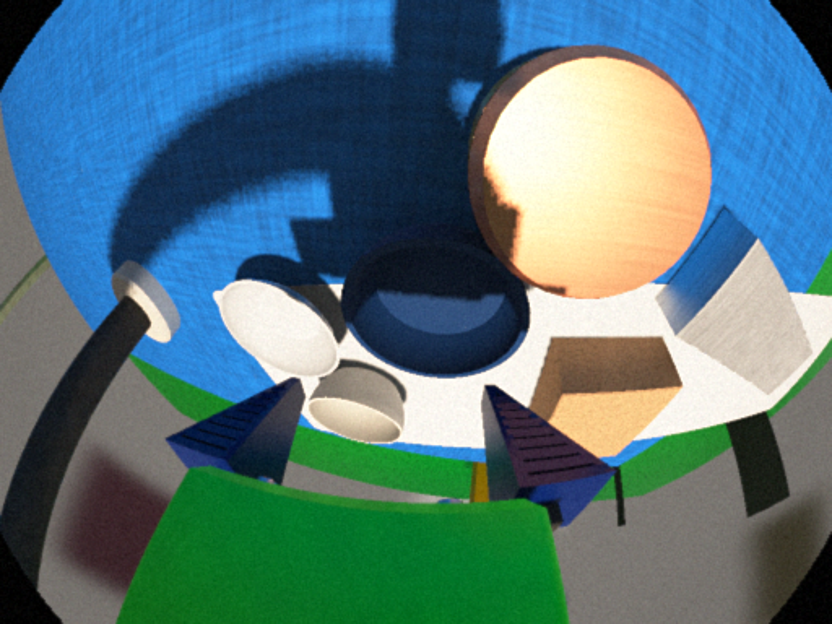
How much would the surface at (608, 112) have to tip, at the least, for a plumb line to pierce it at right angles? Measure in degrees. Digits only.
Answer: 0
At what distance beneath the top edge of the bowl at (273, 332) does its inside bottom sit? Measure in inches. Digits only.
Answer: 0.7
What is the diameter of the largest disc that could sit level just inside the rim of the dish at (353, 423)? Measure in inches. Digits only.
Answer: 2.8
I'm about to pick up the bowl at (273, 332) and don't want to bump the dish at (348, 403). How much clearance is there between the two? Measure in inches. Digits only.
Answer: 0.4
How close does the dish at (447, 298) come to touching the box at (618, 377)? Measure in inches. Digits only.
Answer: 1.2
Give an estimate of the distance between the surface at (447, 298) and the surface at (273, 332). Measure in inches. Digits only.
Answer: 4.7
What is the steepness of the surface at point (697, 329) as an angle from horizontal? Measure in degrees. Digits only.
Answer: 1
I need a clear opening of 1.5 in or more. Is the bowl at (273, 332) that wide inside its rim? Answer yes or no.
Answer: Yes.
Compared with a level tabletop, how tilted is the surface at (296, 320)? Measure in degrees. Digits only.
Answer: 0
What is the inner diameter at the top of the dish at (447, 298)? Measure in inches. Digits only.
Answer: 3.0
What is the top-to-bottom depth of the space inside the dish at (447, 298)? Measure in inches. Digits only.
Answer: 0.9
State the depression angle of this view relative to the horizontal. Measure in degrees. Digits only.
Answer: 46
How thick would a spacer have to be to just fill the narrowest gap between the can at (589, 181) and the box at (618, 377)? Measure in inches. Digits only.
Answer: 2.1
